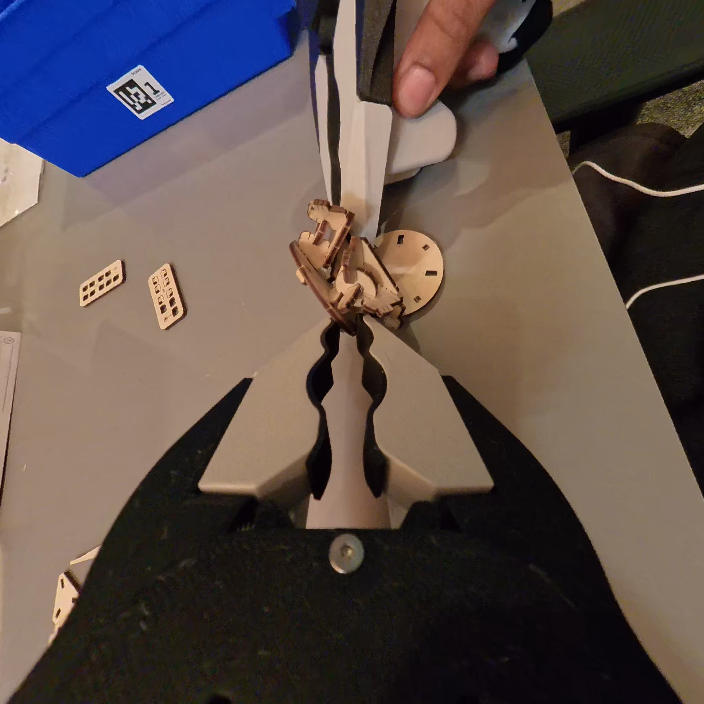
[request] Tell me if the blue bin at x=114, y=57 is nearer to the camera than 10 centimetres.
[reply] no
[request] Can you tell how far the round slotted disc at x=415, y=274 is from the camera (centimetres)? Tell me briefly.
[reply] It's roughly 16.7 centimetres from the lens.
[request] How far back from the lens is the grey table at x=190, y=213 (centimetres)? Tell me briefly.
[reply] Depth: 24.8 centimetres.
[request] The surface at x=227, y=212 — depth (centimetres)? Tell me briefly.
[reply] Somewhere near 23.3 centimetres.
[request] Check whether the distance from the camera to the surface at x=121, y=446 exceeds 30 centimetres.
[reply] no
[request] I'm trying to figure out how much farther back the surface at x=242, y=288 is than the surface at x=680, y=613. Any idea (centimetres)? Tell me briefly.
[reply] by 10.5 centimetres
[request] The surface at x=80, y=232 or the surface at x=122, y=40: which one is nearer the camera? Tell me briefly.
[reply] Should be the surface at x=122, y=40.
